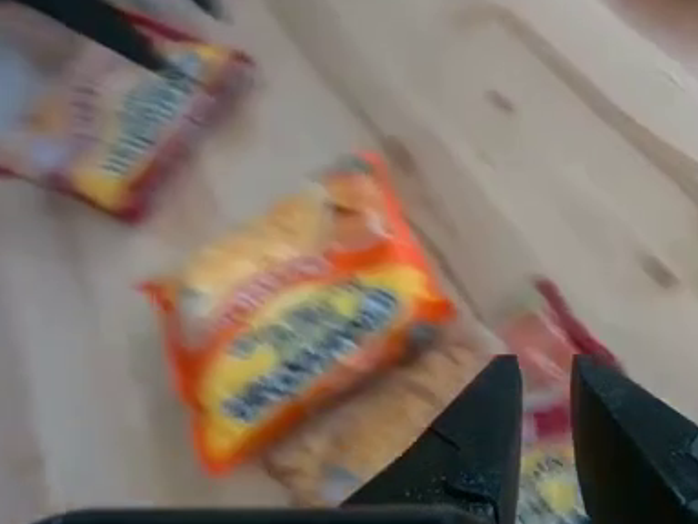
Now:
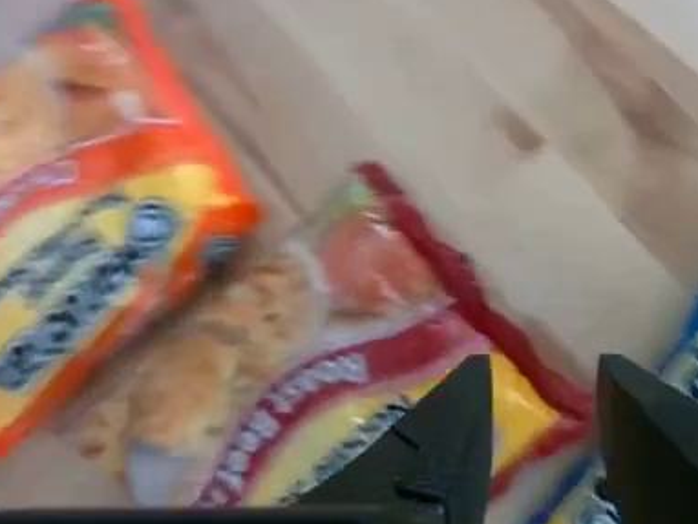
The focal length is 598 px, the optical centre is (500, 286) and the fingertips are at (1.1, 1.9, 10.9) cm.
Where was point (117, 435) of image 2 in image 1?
[319, 463]
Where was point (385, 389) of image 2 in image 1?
[545, 446]
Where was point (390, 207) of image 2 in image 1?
[557, 312]
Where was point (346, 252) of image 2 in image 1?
[523, 339]
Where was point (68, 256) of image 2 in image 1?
[312, 322]
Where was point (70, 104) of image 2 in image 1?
[334, 220]
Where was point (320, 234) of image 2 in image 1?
[504, 324]
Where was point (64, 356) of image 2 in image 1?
[287, 399]
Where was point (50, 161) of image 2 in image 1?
[312, 256]
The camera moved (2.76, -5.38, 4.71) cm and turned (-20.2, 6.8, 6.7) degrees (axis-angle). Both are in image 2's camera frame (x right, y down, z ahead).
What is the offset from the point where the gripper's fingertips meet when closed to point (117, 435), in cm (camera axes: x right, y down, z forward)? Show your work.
In image 1: (319, 463)
Lens distortion: small
Corrected for the turn = (319, 463) rotated by (20.2, -6.8, -6.7) degrees = (258, 274)
Disparity in y = 274 - 435 = -161 px
Pixels from centre = 274 - 286 = -12 px
Depth = (focal length × move down - pixels from centre × move ahead) / disparity = (598 × (-5.38) - (-12) × 4.71) / (-161) = (-3217.24 - (-56.52)) / (-161) = -3160.72 / (-161) = 19.6 cm
Right of the camera ≈ -12.7 cm
Down from the camera ≈ 5.0 cm
Offset = (right, down, depth) - fingertips = (-12.7, 5.0, 19.6) - (1.1, 1.9, 10.9) = (-13.8, 3.1, 8.7) cm
Between the fingers? no
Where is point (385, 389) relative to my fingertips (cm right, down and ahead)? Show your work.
In image 1: (545, 446)
Lens distortion: small
Corrected for the turn = (545, 446) rotated by (20.2, -6.8, -6.7) degrees = (479, 229)
Disparity in y = 229 - 389 = -160 px
Pixels from centre = 229 - 286 = -57 px
Depth = (focal length × move down - pixels from centre × move ahead) / disparity = (598 × (-5.38) - (-57) × 4.71) / (-160) = (-3217.24 - (-268.47)) / (-160) = -2948.77 / (-160) = 18.4 cm
Right of the camera = (x - centre x) × depth / focal length = (385 - 500) × 18.4 / 598 = -3.5 cm
Down from the camera = (y - centre y) × depth / focal length = (389 - 286) × 18.4 / 598 = 3.2 cm
Offset = (right, down, depth) - fingertips = (-3.5, 3.2, 18.4) - (1.1, 1.9, 10.9) = (-4.6, 1.3, 7.5) cm
Between the fingers? no
